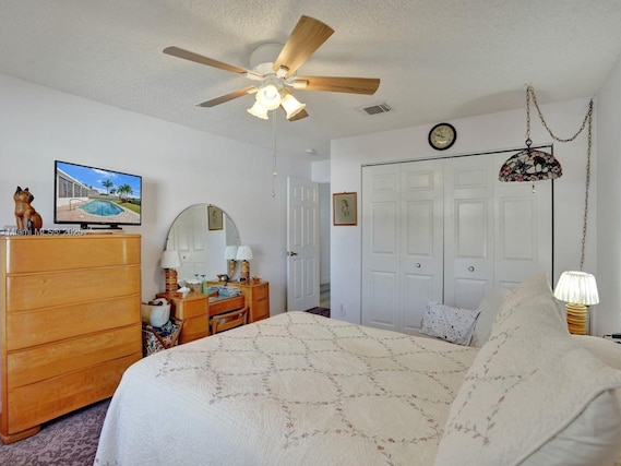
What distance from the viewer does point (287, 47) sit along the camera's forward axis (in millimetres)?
1549

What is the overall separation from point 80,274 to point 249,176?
2.51 metres

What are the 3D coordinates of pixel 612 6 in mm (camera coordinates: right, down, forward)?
(1530, -1153, 1683)

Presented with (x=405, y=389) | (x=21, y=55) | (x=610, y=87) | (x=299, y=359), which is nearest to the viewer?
(x=405, y=389)

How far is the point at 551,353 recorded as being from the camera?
0.71m

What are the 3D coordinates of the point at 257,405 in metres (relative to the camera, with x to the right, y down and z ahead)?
(-0.20, 0.64, 1.17)

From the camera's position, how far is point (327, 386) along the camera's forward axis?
4.45 ft

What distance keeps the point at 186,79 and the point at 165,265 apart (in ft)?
5.88

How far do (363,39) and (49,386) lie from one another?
301 centimetres

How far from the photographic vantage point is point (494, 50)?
6.81 feet

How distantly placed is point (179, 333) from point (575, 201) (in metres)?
3.87

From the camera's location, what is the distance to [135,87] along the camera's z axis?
98.3 inches

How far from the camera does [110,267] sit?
7.78 ft

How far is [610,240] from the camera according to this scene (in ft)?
7.98

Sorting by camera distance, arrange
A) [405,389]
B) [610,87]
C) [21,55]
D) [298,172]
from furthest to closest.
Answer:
[298,172] → [610,87] → [21,55] → [405,389]

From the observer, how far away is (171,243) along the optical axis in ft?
11.0

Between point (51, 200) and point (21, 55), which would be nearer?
point (21, 55)

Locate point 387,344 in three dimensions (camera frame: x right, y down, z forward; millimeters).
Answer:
(448, 650, 1876)

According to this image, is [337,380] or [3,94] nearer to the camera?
[337,380]

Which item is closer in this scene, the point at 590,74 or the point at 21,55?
the point at 21,55

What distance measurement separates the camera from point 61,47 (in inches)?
75.7

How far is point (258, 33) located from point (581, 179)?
120 inches

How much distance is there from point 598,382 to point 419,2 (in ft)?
5.79
